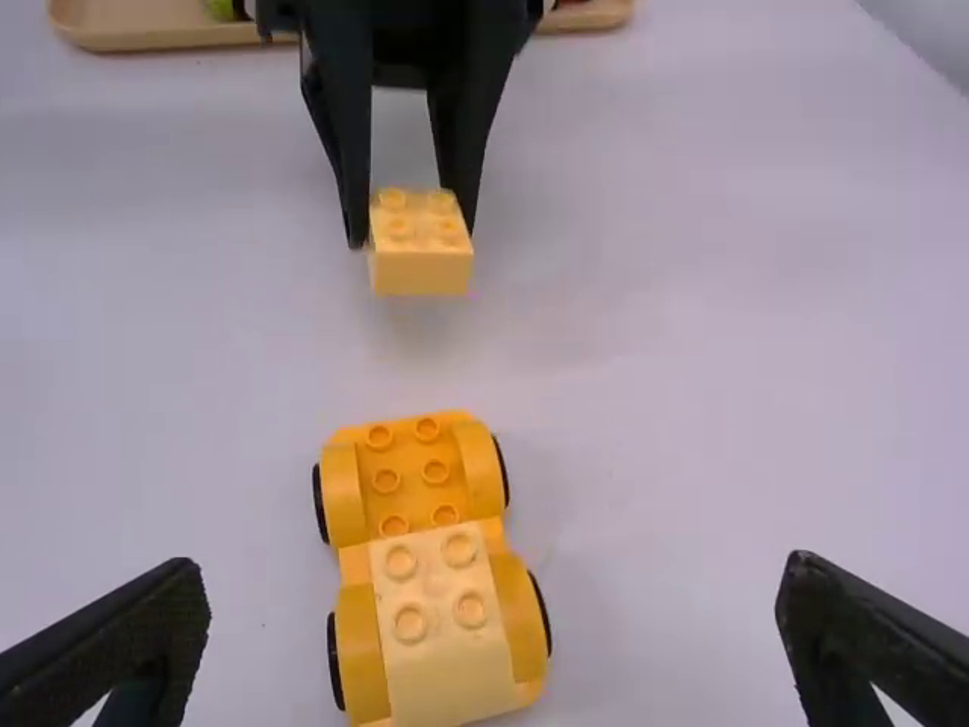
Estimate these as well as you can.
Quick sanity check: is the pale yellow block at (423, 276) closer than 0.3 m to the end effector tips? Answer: Yes
